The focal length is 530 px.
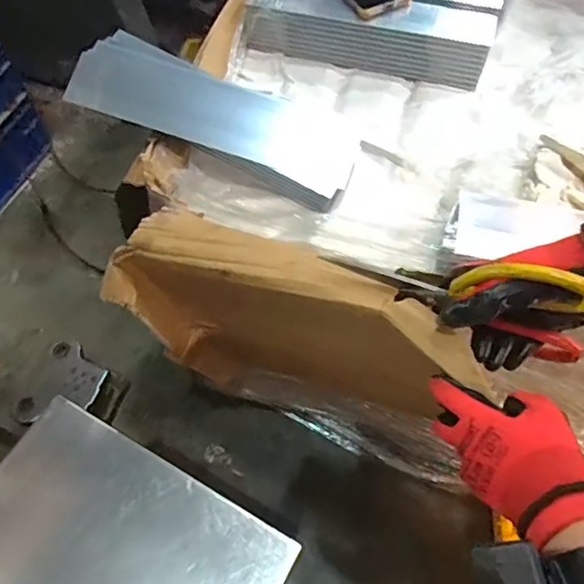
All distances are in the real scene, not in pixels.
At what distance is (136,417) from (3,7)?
964 millimetres

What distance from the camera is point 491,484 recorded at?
1.223ft

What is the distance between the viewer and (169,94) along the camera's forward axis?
58.7 cm

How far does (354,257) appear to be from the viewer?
1.869 ft

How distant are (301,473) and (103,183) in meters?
0.916

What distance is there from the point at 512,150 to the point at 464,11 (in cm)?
20.5

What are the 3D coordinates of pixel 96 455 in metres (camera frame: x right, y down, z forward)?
(-0.207, 0.173, 0.565)

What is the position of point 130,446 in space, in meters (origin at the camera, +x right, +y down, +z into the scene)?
(-0.174, 0.167, 0.577)

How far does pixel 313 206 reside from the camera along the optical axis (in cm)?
60.6

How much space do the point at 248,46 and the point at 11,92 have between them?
0.772 m

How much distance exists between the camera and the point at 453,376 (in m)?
0.437

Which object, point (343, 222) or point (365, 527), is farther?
point (365, 527)

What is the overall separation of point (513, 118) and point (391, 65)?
0.175m

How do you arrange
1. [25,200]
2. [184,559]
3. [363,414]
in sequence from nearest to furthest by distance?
[184,559], [363,414], [25,200]

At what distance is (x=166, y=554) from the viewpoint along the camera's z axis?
0.536 m

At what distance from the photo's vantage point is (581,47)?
766 millimetres

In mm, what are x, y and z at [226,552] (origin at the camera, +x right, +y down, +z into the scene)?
(-66, 264, 540)

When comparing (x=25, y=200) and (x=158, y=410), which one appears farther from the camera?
(x=25, y=200)

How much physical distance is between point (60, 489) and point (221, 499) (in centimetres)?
16.6

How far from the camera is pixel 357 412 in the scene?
957 millimetres

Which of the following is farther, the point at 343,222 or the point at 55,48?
the point at 55,48

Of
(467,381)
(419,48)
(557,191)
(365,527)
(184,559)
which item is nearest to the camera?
(467,381)

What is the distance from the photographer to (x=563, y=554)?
0.320 meters
